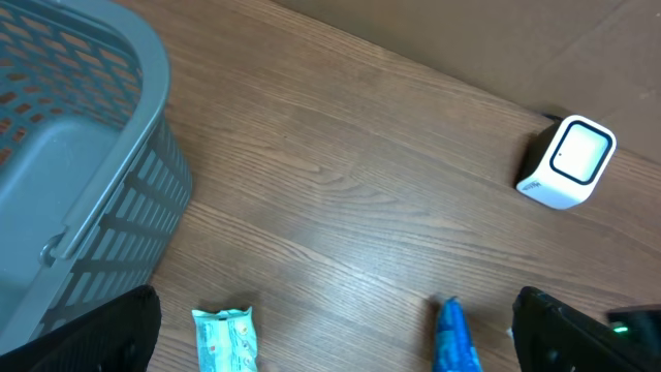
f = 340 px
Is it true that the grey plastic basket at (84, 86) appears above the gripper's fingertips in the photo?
Yes
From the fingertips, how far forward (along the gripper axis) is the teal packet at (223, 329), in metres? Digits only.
0.221
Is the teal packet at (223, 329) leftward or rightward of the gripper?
left
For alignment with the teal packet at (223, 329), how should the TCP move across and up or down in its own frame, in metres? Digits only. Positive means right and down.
(-0.135, 0.265)
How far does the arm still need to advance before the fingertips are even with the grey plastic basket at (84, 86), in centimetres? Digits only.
31.6
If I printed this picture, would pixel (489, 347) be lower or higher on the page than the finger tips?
Lower
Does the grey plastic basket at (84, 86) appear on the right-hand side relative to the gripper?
No
